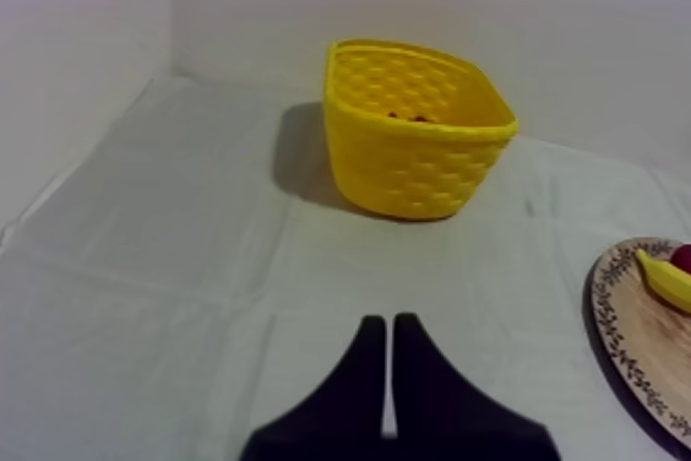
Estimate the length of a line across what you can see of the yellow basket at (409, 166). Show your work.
True size ~ 16.8 cm
Edges: (325, 119), (504, 145)
Apparent size = sqrt((504 - 325)**2 + (145 - 119)**2) = 181 px
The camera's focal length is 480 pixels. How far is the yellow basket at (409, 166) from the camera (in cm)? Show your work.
Depth = focal length * true size / apparent size = 480 * 16.8 / 181 = 44.6 cm
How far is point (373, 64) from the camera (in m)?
0.57
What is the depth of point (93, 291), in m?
0.33
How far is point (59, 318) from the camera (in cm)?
30.4
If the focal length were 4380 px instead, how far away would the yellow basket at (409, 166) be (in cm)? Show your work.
Depth = focal length * true size / apparent size = 4380 * 16.8 / 181 = 406.5 cm
